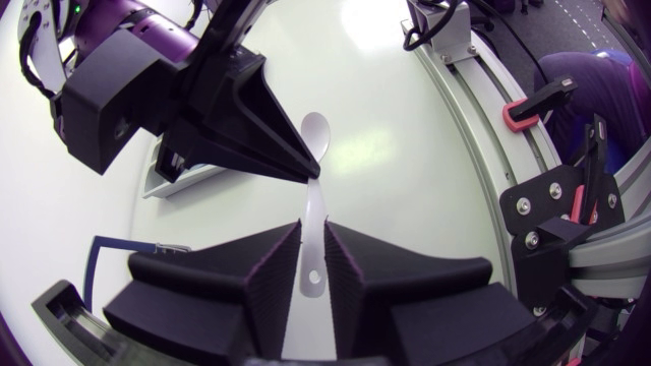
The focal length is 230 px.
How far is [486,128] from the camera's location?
0.579ft

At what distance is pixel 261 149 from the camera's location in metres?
0.123

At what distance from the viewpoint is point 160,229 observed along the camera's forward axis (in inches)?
17.86

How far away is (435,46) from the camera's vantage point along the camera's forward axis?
0.218 meters

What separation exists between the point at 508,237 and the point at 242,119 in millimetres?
213

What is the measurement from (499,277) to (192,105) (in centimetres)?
28.0

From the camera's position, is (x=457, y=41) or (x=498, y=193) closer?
(x=498, y=193)

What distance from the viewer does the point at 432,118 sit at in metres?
0.247

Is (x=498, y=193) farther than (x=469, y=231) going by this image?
No

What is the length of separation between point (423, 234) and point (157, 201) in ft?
2.015

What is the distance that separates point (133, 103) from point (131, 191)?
78.4 cm

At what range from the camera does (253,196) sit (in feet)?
1.100

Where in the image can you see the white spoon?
(312, 219)

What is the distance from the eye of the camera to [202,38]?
88mm

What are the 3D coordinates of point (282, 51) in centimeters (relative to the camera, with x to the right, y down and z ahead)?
(-7.5, -25.7, 46.7)

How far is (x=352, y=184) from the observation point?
267 millimetres

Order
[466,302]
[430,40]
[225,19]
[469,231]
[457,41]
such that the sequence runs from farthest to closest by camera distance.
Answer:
[430,40] > [457,41] > [469,231] > [225,19] > [466,302]

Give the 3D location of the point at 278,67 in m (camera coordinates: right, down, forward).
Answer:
(-0.079, -0.205, 0.445)
